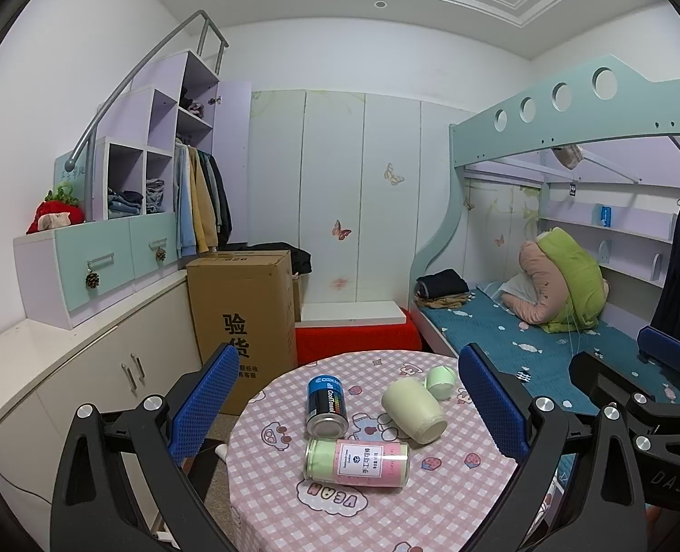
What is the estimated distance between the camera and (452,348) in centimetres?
124.1

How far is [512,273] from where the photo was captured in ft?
6.39

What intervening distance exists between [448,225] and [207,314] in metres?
1.60

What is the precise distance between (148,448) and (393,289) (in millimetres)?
1940

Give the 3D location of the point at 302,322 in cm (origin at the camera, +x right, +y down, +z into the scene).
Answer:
(-21.8, 27.6, 160.6)

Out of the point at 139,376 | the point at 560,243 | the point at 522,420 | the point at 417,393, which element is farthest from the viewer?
the point at 560,243

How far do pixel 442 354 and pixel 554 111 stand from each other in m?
1.27

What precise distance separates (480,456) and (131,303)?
1061mm

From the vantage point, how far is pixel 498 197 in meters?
1.80

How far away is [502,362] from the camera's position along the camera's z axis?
103.1 centimetres

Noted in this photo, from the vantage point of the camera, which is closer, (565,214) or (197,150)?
(197,150)

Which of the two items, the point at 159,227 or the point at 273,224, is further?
the point at 273,224

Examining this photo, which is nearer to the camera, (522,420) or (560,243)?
(522,420)

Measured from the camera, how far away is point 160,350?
0.88 meters

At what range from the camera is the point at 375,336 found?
1.59 metres

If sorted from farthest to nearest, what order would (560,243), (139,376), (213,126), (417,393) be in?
(213,126) → (560,243) → (139,376) → (417,393)

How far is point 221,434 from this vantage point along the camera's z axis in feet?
3.74

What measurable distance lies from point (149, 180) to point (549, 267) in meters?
2.15

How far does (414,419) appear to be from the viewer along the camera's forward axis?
1.213 feet

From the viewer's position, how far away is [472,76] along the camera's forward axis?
1578 mm

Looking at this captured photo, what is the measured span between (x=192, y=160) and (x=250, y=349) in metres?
0.98

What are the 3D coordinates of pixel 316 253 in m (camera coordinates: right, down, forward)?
(-0.153, -0.150, 1.837)

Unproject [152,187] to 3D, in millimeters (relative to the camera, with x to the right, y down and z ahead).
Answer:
(-870, -396, 1020)
